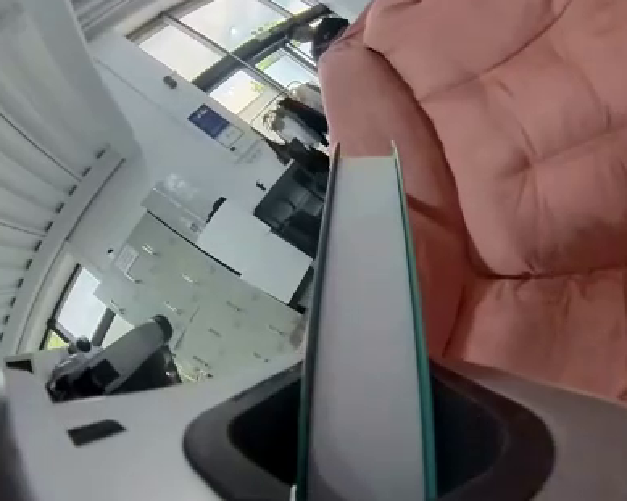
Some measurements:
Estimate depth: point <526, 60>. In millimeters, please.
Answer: The camera is 166 millimeters from point <526, 60>.
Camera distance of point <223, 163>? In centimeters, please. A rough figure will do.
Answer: Around 271 centimeters.
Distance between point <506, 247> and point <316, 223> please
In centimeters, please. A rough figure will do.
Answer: roughly 234 centimeters
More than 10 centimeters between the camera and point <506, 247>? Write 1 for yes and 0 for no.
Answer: 1
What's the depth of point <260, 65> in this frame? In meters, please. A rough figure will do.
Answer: Roughly 3.15 meters from the viewpoint.
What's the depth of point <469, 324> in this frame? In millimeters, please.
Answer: The camera is 293 millimeters from point <469, 324>.
